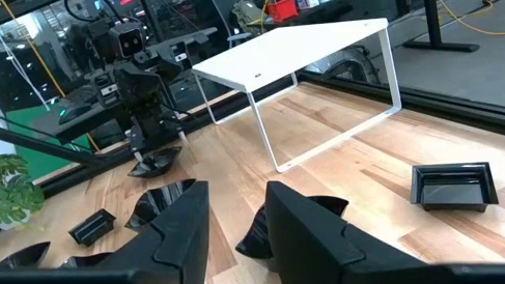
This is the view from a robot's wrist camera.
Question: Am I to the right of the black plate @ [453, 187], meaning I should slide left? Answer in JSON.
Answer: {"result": false}

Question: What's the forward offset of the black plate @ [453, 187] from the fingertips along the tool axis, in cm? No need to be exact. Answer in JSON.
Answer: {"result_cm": 18}

